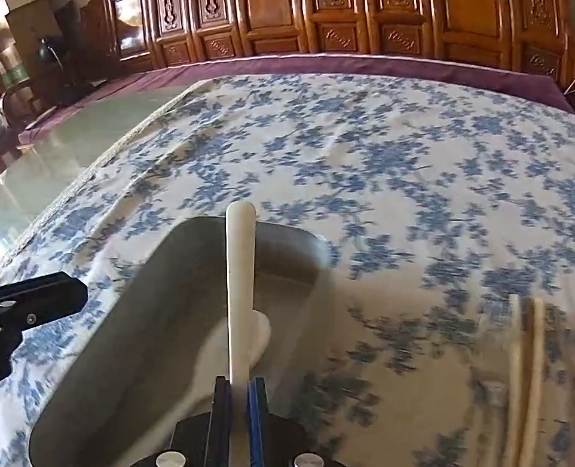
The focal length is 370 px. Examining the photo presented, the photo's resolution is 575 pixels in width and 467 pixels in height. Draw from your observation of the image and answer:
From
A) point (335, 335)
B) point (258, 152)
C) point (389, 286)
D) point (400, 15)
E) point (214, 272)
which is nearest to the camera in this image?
point (335, 335)

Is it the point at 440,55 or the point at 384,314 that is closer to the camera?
the point at 384,314

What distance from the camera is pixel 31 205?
482 millimetres

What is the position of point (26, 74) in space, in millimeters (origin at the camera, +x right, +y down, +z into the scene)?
(-1249, -881, 1389)

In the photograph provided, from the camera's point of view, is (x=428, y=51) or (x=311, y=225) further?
(x=428, y=51)

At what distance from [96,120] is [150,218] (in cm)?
50.6

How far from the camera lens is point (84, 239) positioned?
365mm

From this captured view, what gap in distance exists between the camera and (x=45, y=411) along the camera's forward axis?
16.1 cm

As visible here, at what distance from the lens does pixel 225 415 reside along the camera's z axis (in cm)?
9.2

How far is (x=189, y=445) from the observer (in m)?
0.08

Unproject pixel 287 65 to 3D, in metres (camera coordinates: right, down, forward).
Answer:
(0.015, -0.552, 1.118)

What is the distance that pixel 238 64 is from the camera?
48.86 inches

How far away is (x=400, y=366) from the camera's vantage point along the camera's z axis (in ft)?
0.71

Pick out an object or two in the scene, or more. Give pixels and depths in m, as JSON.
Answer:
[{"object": "grey metal tray", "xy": [122, 315], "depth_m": 0.221}, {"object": "white plastic fork", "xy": [239, 279], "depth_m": 0.147}]

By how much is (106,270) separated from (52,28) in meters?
1.94

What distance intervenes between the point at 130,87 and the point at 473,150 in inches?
53.37

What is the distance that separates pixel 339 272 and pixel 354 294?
0.02m

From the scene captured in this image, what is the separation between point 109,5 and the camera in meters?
1.43
